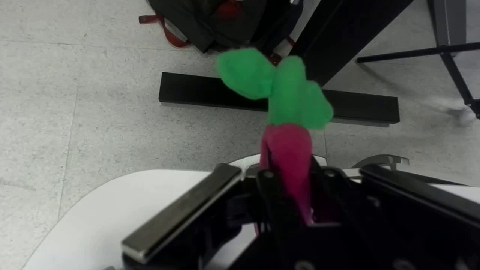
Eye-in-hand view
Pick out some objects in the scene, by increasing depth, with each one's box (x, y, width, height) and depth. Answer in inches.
- black metal stand: [159, 0, 254, 126], 15.3 in
- black backpack: [139, 0, 164, 56], 27.2 in

